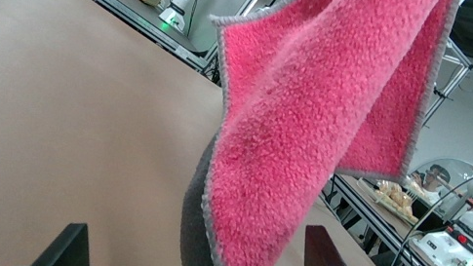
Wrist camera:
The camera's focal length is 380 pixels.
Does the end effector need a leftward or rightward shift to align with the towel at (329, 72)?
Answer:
right
